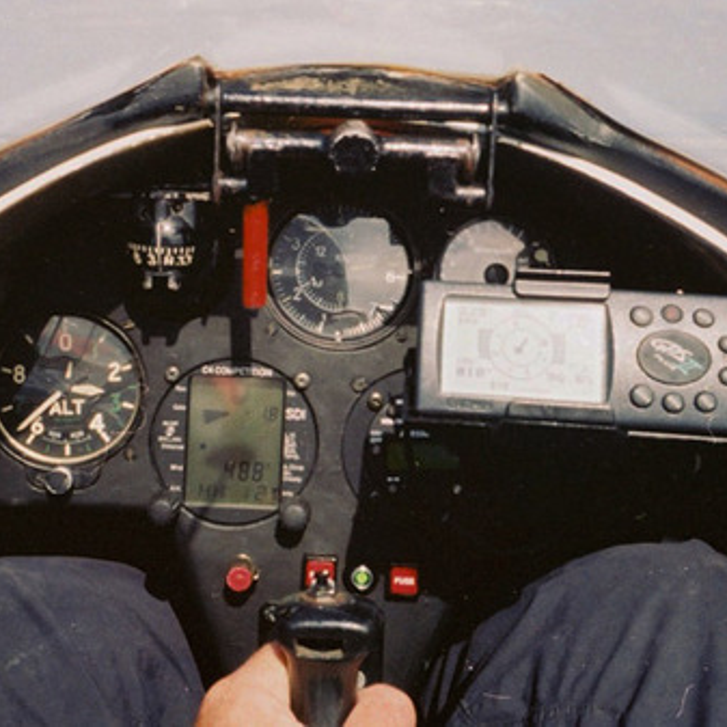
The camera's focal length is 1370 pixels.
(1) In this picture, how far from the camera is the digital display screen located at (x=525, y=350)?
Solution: 60.9 cm
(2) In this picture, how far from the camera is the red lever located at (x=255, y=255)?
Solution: 66.2 cm
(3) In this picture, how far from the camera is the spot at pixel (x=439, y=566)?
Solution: 70.9 cm
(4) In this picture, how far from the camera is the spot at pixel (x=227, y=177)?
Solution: 63.2 cm
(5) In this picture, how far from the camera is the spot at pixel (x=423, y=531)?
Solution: 71.0 cm
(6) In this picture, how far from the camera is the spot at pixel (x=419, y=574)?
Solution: 70.9 cm
